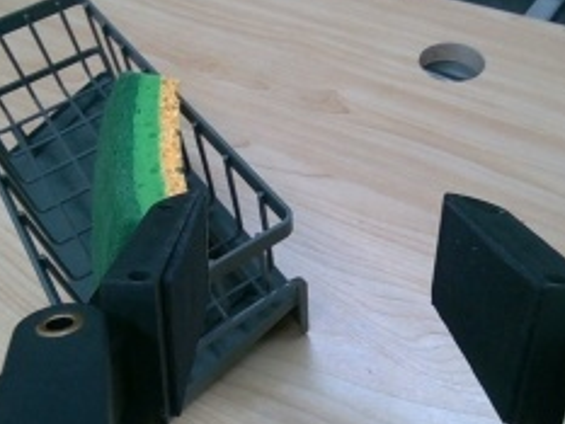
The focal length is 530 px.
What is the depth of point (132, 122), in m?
0.222
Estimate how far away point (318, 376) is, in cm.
26.5
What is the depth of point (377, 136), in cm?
36.7
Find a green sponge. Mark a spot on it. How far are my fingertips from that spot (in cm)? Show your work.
Where the fingertips would meet: pixel (322, 246), depth ≈ 11.2 cm
Green sponge: pixel (139, 163), depth ≈ 20.9 cm
Forward = object depth - fingertip depth = 20.9 - 11.2 = 9.7 cm
Right of the fingertips ≈ -6.5 cm
Down from the fingertips ≈ -2.7 cm
Straight-line distance = √(forward² + right² + down²) = √(9.7² + (-6.5)² + (-2.7)²) = 12.0 cm
